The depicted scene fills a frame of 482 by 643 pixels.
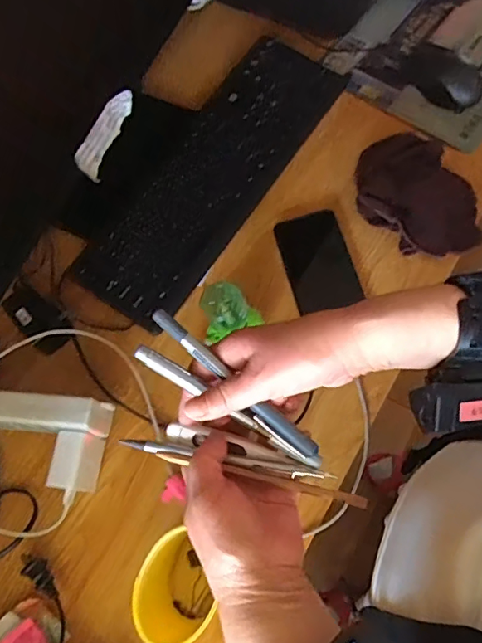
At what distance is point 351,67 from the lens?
0.72m

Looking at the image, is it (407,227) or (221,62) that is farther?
(221,62)

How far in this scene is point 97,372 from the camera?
0.56 m

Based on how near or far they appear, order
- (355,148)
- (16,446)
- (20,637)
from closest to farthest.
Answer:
(20,637), (16,446), (355,148)

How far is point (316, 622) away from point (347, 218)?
466mm

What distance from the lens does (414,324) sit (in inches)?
11.42

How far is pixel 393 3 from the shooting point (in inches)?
29.29

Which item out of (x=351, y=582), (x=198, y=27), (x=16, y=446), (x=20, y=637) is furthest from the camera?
(x=351, y=582)

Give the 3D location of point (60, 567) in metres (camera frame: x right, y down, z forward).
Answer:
(-0.185, 0.252, 0.510)

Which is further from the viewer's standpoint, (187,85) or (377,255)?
(187,85)

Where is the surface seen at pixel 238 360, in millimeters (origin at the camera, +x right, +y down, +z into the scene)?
(-1, 25, 320)

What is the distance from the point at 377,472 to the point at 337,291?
0.71m

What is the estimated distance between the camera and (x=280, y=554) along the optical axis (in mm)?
294

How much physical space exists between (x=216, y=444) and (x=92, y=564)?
0.28 metres

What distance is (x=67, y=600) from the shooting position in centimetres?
49.8

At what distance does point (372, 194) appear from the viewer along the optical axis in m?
0.60

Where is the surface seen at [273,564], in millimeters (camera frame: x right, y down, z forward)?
(19, 141, 288)

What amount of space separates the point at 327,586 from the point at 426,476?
2.959 ft

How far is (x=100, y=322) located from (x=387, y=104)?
0.47m

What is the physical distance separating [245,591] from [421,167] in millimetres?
507

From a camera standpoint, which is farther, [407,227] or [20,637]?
[407,227]

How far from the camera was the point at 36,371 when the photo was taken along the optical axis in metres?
0.57

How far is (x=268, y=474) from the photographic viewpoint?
1.116 feet
